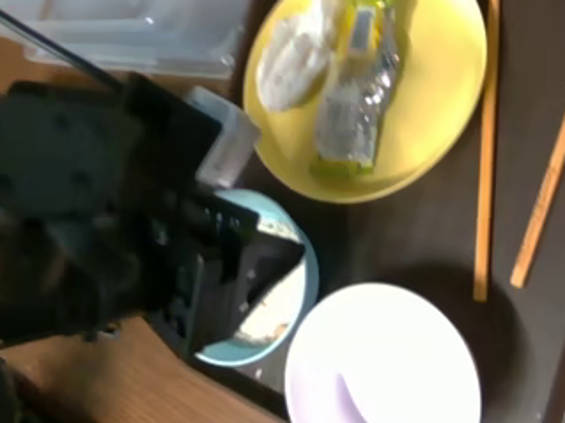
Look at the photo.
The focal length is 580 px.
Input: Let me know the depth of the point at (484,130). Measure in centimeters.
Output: 35.6 cm
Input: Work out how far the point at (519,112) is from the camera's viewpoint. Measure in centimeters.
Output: 34.8 cm
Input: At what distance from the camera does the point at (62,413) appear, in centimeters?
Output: 54.3 cm
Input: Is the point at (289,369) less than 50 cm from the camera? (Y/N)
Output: Y
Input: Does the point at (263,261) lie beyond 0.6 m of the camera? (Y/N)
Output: N
